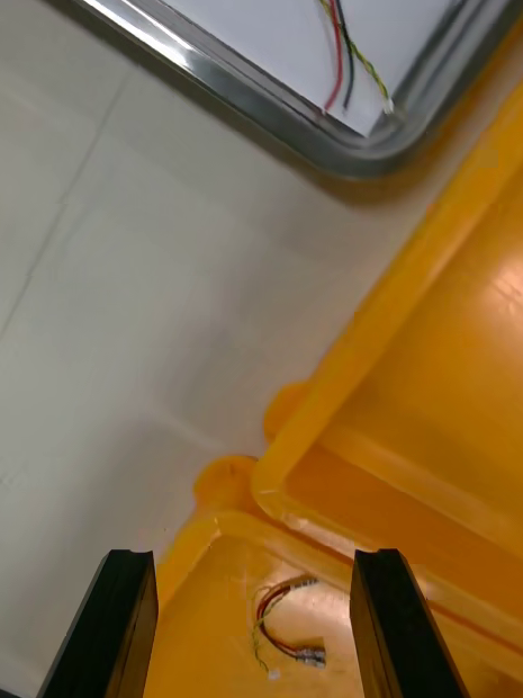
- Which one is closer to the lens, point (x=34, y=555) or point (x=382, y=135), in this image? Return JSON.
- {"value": "point (x=382, y=135)"}
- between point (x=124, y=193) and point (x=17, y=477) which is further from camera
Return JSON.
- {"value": "point (x=17, y=477)"}
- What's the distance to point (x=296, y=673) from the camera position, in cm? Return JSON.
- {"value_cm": 33.7}
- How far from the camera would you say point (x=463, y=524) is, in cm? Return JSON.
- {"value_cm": 29.8}
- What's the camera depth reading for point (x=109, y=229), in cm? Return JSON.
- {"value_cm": 23.8}
